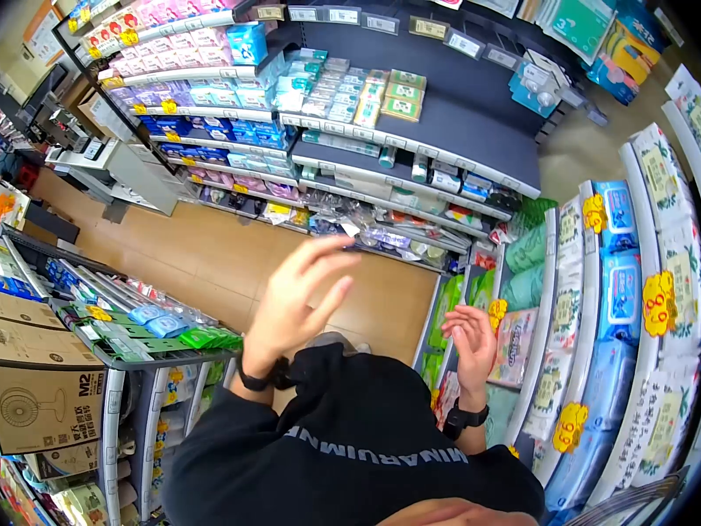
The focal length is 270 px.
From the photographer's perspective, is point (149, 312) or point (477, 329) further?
point (149, 312)

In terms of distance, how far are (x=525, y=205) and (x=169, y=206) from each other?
2.410 m

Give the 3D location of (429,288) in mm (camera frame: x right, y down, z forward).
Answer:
(496, 157, 1653)

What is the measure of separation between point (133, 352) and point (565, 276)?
3.493 ft

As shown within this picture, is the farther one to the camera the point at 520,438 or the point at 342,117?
the point at 342,117

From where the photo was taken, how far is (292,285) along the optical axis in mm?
276

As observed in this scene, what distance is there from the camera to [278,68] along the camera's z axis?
0.666 meters

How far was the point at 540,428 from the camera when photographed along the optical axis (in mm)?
413

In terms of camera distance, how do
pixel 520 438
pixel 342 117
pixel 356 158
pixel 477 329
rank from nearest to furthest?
pixel 477 329 < pixel 520 438 < pixel 342 117 < pixel 356 158

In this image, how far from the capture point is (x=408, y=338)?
158.3 centimetres

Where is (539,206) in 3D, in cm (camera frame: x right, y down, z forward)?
(89.1, -26.0, 102.9)

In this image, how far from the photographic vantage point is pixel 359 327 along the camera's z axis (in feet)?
5.281

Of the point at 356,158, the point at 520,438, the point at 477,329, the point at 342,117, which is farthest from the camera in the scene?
the point at 356,158

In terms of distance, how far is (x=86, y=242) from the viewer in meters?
1.755

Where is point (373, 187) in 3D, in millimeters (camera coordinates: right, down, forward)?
(96, -308, 1083)

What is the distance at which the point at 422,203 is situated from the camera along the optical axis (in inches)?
42.43

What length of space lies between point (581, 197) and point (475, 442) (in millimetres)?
621

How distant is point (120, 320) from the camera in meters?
0.581

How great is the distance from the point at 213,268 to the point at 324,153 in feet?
4.775

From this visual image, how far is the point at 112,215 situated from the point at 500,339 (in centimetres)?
303.7

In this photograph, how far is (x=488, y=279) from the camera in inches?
42.48

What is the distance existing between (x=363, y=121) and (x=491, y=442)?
99.7cm

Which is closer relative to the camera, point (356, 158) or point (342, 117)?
point (342, 117)
